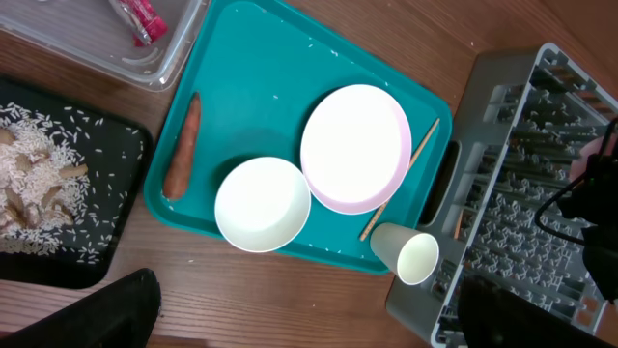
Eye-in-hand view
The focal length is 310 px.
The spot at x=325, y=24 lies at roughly 42.2cm from the camera.
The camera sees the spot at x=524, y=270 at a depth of 65.4cm.
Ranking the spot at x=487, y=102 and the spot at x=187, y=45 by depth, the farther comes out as the spot at x=487, y=102.
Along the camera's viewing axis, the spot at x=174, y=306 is 40.8cm out.
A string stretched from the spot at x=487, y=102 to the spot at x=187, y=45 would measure 45.7cm.
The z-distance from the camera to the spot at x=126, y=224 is 36.7cm.
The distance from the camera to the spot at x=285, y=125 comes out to 42.1cm.
